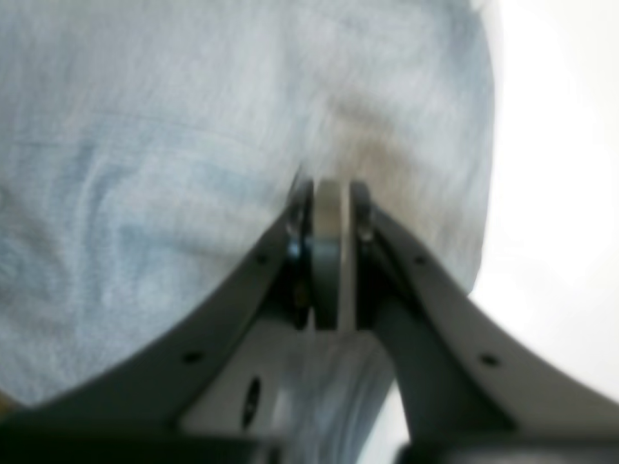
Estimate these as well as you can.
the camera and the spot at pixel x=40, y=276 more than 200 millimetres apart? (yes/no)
Yes.
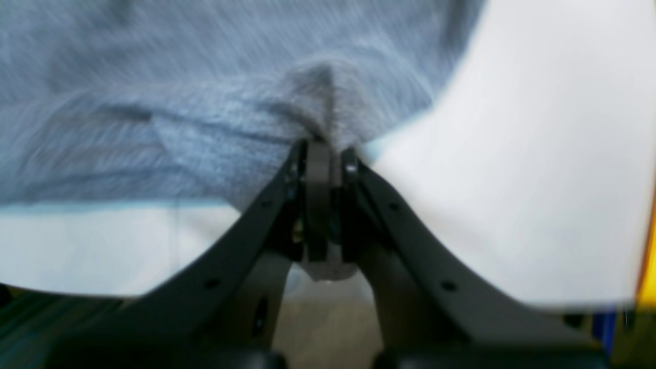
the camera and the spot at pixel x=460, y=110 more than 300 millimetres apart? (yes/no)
No.
